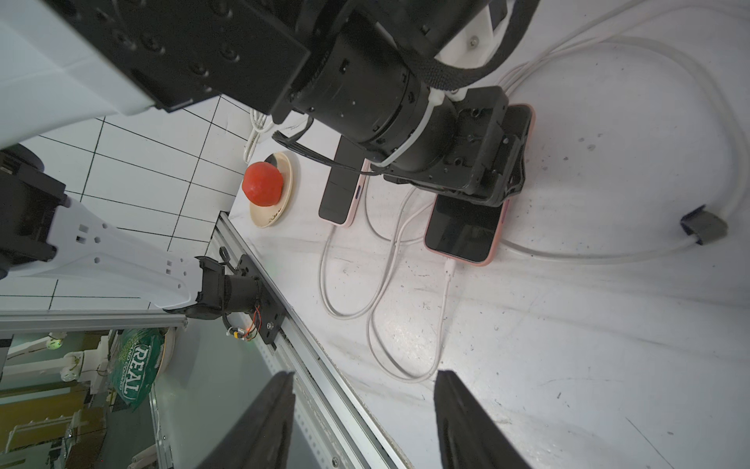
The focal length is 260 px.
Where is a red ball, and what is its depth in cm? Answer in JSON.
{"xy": [264, 179], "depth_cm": 49.7}
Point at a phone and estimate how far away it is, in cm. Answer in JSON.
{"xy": [345, 184], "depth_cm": 40.9}
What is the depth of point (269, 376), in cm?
45.2
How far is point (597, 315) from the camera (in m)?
0.205
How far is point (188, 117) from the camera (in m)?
0.593
